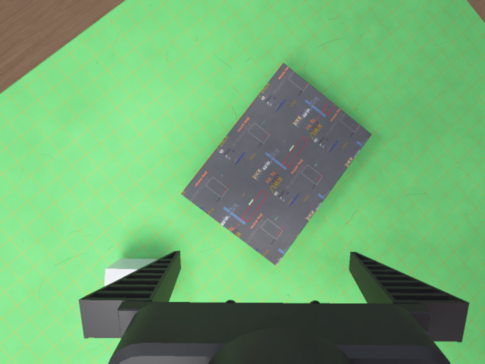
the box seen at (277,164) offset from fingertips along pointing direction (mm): 63
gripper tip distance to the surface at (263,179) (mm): 69
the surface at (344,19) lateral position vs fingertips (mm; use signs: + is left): -76
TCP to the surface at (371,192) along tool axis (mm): 96
